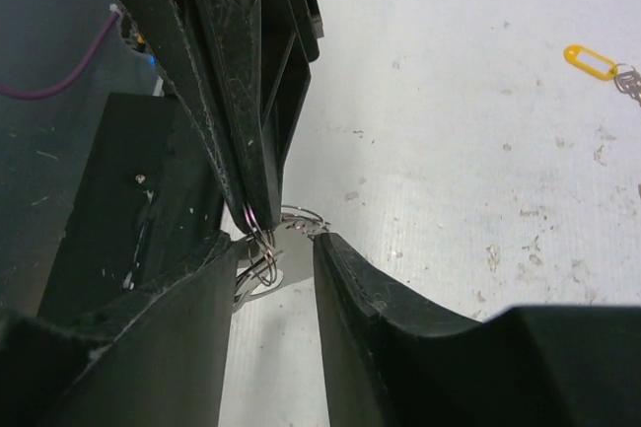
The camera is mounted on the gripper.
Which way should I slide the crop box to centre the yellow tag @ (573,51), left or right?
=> right
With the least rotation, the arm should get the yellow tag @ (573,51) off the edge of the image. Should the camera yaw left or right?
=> left
